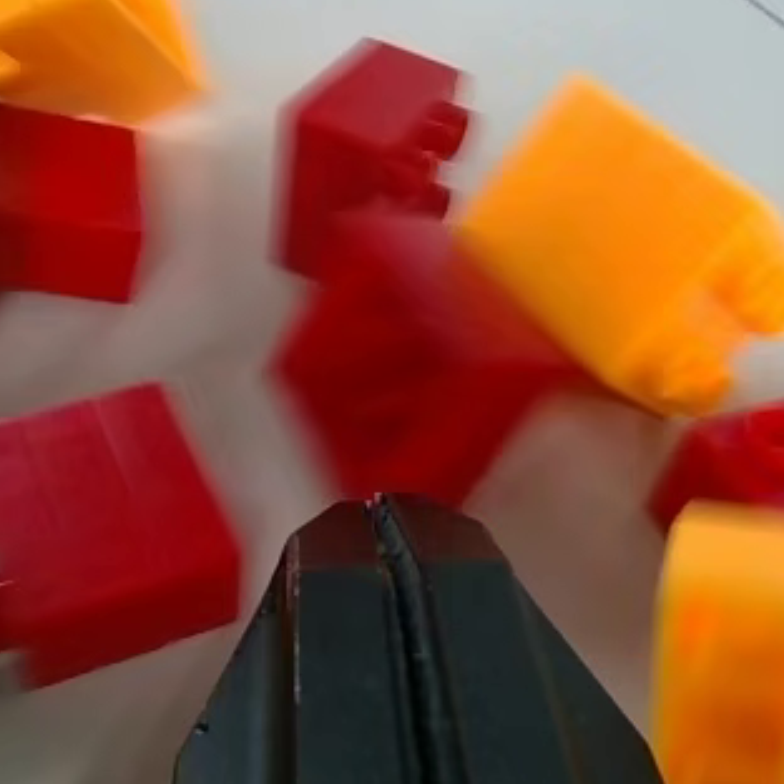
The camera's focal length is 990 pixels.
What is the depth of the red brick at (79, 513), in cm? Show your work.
Real span ≈ 3.3 cm
Opposite edges: (48, 411), (123, 658)
Apparent span = √((123 - 48)² + (658 - 411)²) = 258 px
Depth = focal length · real span / apparent span = 990 · 3.3 / 258 = 12.7 cm
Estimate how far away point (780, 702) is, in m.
0.078
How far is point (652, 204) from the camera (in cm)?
15.0
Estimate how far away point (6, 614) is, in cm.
10.8
